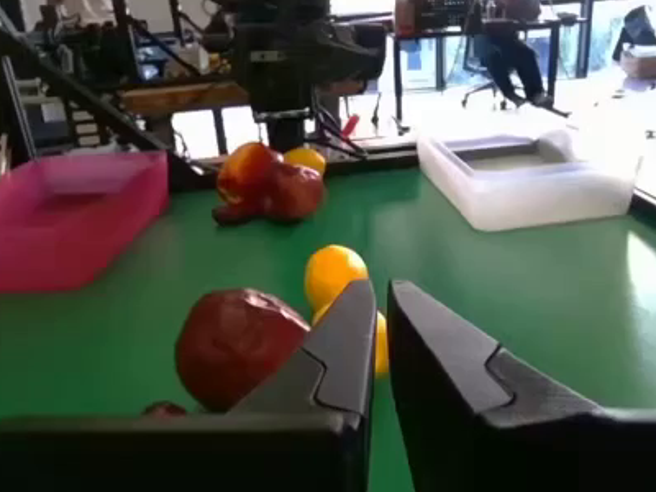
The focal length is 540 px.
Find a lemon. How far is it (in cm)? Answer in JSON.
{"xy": [337, 268], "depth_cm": 39.4}
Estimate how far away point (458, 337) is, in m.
0.079
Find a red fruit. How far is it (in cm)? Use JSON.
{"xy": [241, 335], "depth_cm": 30.0}
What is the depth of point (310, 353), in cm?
7.4
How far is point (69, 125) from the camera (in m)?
0.804
